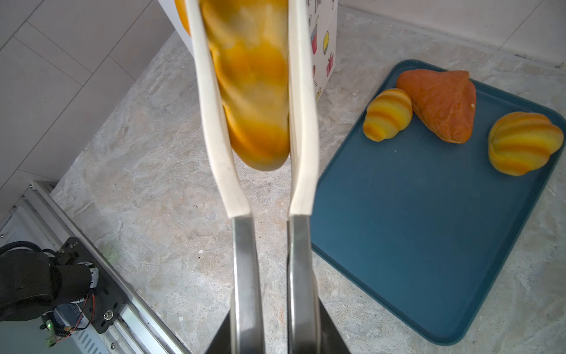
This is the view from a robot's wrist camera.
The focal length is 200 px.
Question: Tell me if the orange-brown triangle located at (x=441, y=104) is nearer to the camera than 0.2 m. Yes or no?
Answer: no

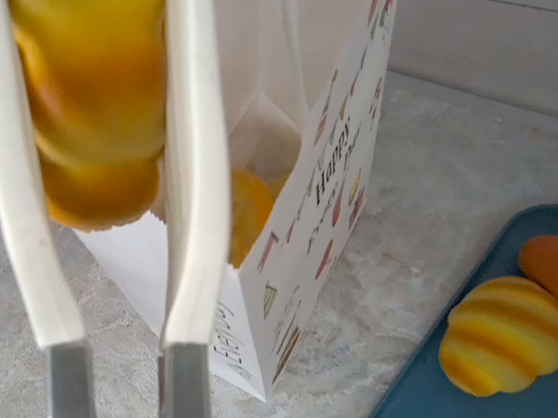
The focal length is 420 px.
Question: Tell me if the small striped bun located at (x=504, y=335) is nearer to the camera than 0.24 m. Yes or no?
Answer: no

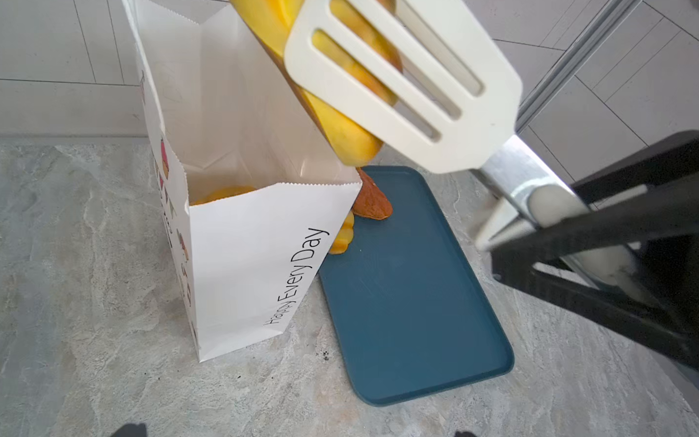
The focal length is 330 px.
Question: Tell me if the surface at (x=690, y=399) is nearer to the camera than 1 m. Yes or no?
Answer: yes

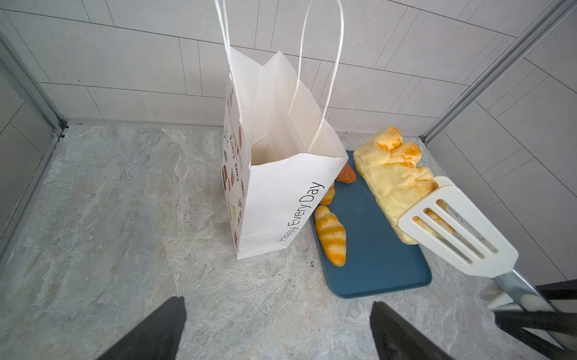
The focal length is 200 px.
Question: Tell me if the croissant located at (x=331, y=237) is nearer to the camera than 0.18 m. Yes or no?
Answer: no

